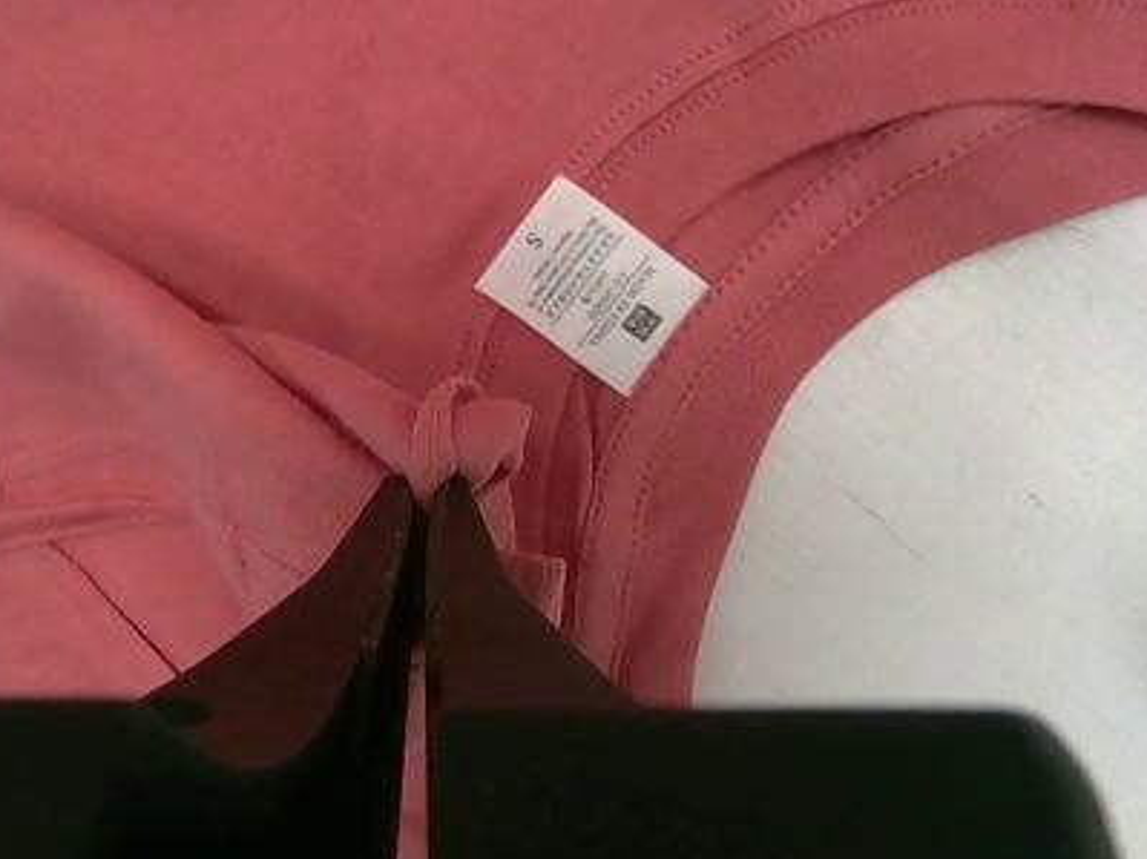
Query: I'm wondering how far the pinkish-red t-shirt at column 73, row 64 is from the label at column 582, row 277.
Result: Around 10.7 cm
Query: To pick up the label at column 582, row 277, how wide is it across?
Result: Around 3.4 cm
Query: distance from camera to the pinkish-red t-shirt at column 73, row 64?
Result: Around 21.8 cm
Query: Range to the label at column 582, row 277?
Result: Around 20.8 cm
